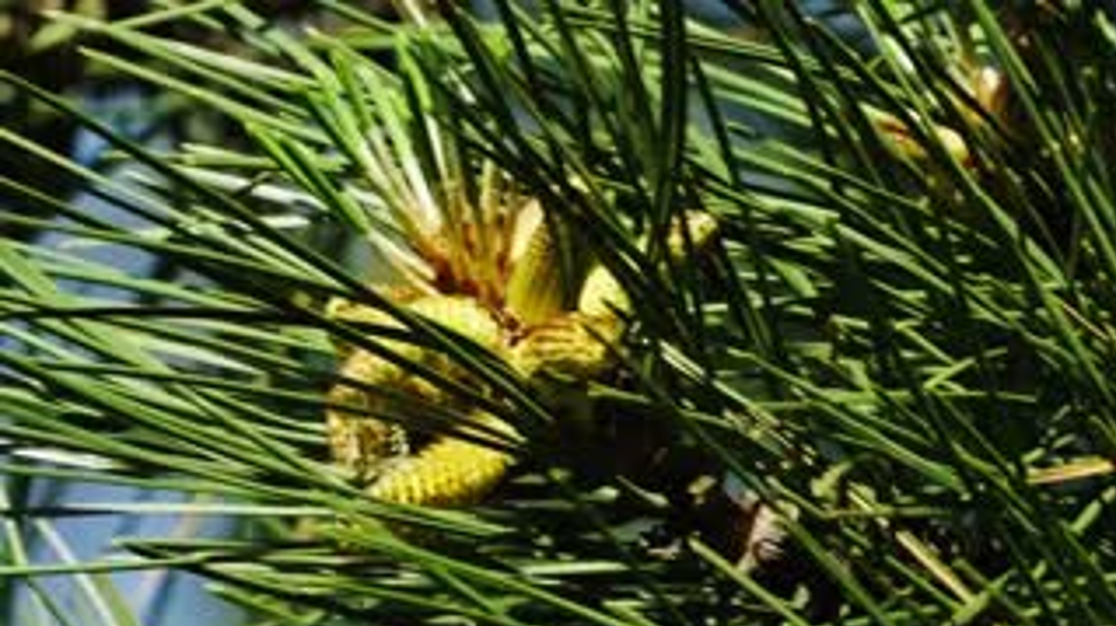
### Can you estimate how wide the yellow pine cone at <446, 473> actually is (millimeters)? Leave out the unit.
11

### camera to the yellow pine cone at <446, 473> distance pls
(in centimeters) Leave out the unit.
69

